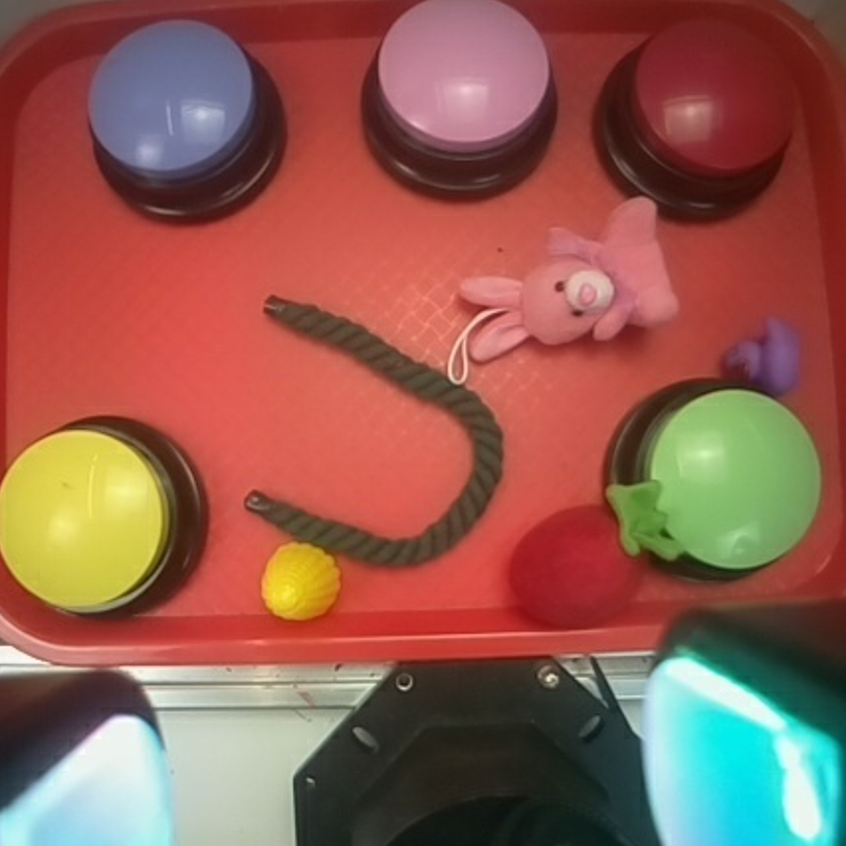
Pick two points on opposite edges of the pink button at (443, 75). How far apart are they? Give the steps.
Physical size ≈ 7.1 cm
Opposite edges: (377, 75), (549, 75)
Size in pixels = 549 - 377 = 172 px
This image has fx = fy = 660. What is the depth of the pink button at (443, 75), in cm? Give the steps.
Distance = focal length × physical size / size in pixels = 660 × 7.1 / 172 = 27.2 cm
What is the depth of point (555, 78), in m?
0.30
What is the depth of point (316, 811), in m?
0.27
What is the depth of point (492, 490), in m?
0.28
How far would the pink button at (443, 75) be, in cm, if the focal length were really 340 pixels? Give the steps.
Distance = focal length × physical size / size in pixels = 340 × 7.1 / 172 = 14.0 cm
